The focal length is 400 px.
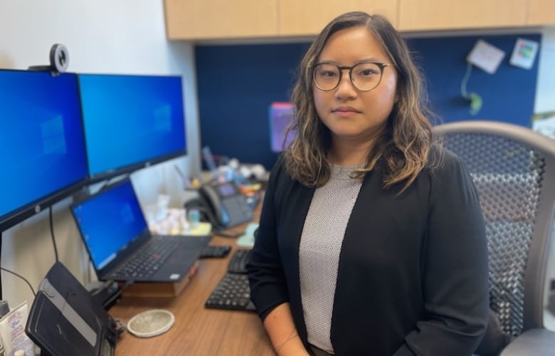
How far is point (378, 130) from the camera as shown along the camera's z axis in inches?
38.6

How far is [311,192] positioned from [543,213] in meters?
0.60

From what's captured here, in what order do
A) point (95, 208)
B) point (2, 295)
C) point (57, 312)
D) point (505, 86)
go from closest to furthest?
point (57, 312), point (2, 295), point (95, 208), point (505, 86)

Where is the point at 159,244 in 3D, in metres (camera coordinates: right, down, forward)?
(-0.41, 0.23, 1.40)

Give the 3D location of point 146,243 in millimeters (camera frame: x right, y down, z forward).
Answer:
(-461, 231, 1401)

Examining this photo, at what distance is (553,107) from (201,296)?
2.11 m

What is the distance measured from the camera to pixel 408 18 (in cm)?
185

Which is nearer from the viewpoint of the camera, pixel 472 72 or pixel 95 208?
pixel 95 208

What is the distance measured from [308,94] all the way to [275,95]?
1.40 m

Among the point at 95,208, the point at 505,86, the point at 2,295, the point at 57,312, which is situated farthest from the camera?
the point at 505,86

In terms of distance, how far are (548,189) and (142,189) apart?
1.48m

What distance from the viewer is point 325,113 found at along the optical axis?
3.13 ft

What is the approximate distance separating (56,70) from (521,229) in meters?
1.31

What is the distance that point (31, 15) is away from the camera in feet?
3.63

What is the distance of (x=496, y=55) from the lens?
213cm

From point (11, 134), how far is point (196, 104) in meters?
1.61

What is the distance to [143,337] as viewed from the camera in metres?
1.03

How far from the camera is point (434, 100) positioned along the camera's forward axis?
2.25 m

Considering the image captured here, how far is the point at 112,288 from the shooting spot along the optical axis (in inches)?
47.9

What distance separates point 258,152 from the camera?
2508 mm

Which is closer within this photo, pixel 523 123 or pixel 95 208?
pixel 95 208

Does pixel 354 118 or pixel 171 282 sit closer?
pixel 354 118

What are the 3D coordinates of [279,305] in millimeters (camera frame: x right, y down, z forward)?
(7, 339, 1060)
